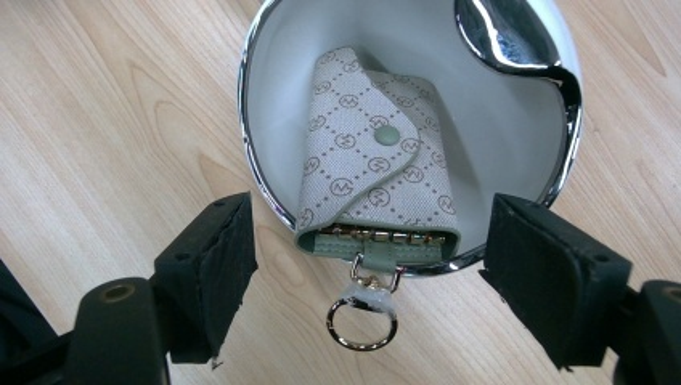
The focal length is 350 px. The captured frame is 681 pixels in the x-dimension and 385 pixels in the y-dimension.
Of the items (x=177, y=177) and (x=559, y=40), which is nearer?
(x=559, y=40)

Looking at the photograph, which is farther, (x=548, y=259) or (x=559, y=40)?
(x=559, y=40)

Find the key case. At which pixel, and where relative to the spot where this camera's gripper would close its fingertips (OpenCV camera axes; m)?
(373, 172), offset (0.004, -0.014, 0.023)

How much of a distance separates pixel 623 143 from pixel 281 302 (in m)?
0.248

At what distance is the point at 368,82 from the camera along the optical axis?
16.4 centimetres

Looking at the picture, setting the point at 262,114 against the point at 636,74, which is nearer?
the point at 262,114

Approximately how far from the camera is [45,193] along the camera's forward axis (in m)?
0.208

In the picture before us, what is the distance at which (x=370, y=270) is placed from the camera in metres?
0.136

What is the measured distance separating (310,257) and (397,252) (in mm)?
92

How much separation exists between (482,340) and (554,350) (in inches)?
6.56

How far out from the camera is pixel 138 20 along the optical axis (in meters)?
0.217

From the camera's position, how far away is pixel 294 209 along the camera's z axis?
0.148 meters

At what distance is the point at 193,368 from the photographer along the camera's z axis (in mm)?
208

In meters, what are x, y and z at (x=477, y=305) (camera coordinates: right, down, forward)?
(0.087, 0.072, 0.219)

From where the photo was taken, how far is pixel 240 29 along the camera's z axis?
0.220 metres

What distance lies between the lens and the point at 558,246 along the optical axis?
6.9cm

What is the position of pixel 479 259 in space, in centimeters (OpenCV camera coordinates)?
(5.2, 2.5, 13.1)

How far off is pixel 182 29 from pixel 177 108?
1.99 inches

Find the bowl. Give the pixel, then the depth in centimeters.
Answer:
[265, 97], 15.8 centimeters
